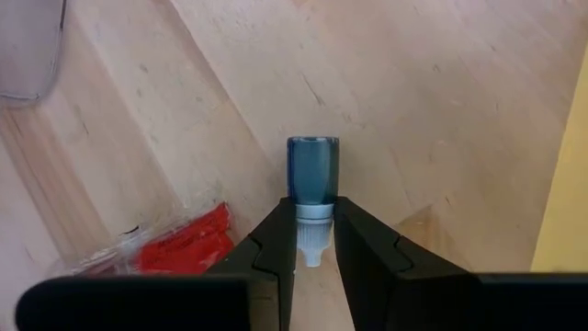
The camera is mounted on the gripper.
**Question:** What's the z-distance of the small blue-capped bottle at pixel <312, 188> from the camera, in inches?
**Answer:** 4.1 in or so.

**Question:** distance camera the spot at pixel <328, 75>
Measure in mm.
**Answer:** The spot at pixel <328, 75> sits about 118 mm away.

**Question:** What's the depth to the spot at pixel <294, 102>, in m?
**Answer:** Around 0.121 m.

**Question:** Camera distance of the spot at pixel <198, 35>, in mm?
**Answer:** It's about 126 mm away.

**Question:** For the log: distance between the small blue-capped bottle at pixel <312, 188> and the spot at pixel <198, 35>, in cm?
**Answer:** Roughly 8.1 cm in a straight line.

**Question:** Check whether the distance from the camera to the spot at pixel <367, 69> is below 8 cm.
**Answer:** No

